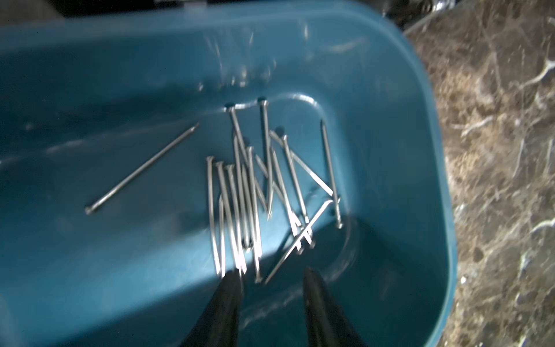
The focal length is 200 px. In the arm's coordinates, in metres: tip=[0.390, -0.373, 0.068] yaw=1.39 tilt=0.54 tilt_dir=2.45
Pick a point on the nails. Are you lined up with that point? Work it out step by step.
Nails: pixel (240, 195)
Spot straight below the gripper: (256, 246)
Gap right in the picture ≈ -0.011 m
Gap up in the picture ≈ 0.034 m
Picture right, in the arm's axes = (cos(yaw), sin(yaw)) = (cos(1.39), sin(1.39)) = (0.180, 0.984)
Picture up, in the arm's axes = (-sin(yaw), cos(yaw)) = (-0.984, 0.180)
Move = gap right · picture right + gap up · picture up = -0.011 · (0.180, 0.984) + 0.034 · (-0.984, 0.180) = (-0.035, -0.005) m
Goal = tip + move = (0.390, -0.373) + (-0.035, -0.005) = (0.355, -0.378) m
Distance to move = √((-0.035)² + (-0.005)²) = 0.035 m
Lined up (within 0.02 m)? 0.035 ≥ 0.02, so no
